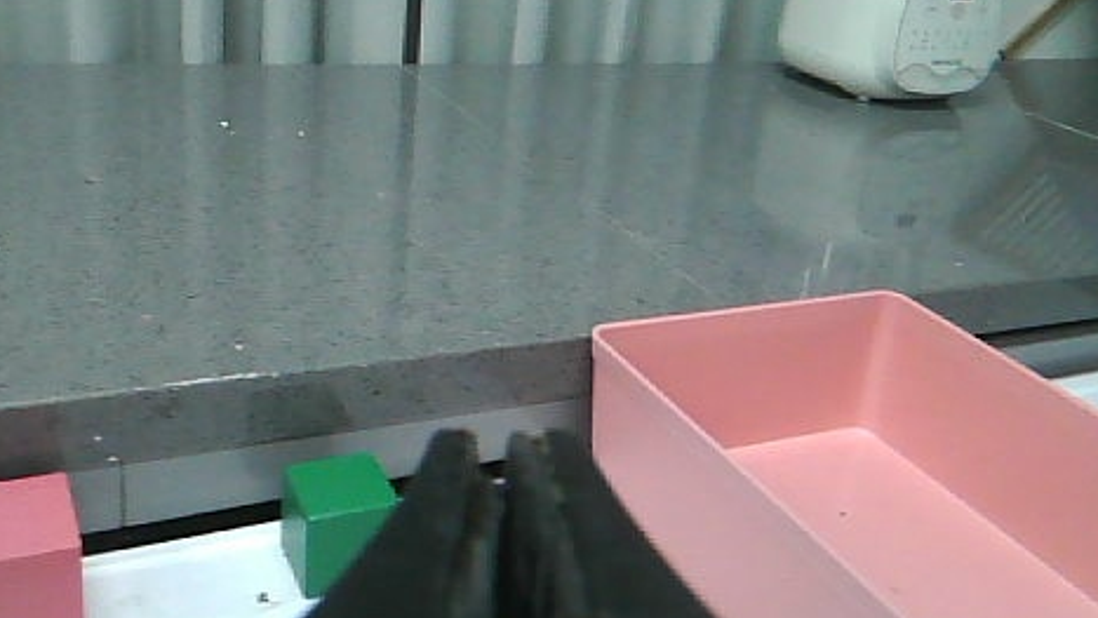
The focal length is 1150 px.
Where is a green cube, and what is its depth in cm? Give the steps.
Position in the image: (342, 513)
Edge pixels: (287, 554), (369, 454)
Span in pixels = sqrt((369 - 287)**2 + (554 - 454)**2) = 129 px
Physical span ~ 6.4 cm
Depth = focal length * physical span / span in pixels = 1150 * 6.4 / 129 = 57.1 cm
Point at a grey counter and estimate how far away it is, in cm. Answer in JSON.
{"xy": [238, 236], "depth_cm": 75.7}
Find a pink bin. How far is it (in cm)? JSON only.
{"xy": [894, 520], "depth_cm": 69.5}
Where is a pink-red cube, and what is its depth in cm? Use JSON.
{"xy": [8, 569], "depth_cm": 49.8}
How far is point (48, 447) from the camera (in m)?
0.560
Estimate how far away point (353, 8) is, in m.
1.213
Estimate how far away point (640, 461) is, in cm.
63.1
